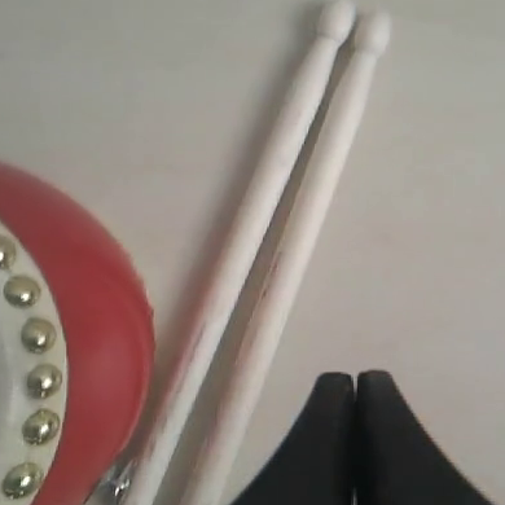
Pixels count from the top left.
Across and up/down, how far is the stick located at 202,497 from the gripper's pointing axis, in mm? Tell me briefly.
It's 63mm left and 125mm down.
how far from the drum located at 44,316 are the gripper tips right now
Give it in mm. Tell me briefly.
Looks like 120mm.
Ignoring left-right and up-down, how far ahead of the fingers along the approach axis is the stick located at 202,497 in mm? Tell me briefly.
120mm along the approach axis.
